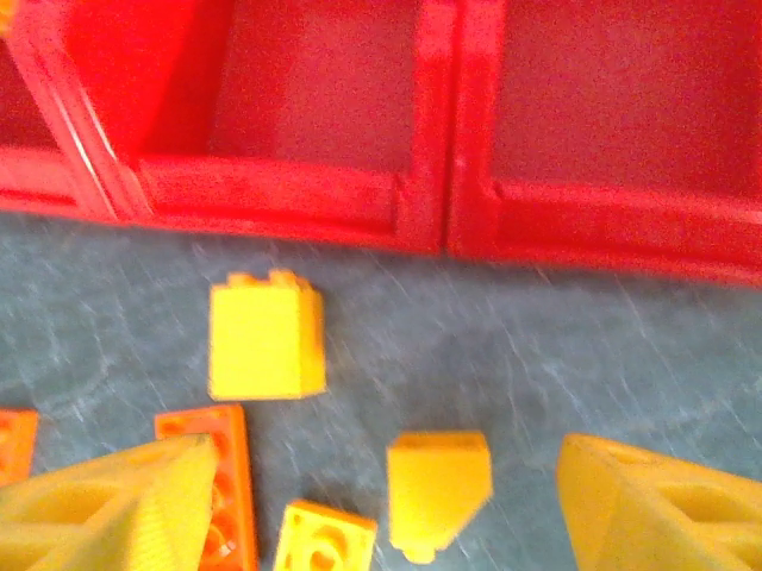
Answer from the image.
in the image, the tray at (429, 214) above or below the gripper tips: Above
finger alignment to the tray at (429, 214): Right 0.01m, then up 0.03m
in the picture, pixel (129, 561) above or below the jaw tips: Below
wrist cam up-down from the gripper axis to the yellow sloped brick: Down 0.05m
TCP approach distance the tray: 0.07m
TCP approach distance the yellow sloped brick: 0.03m
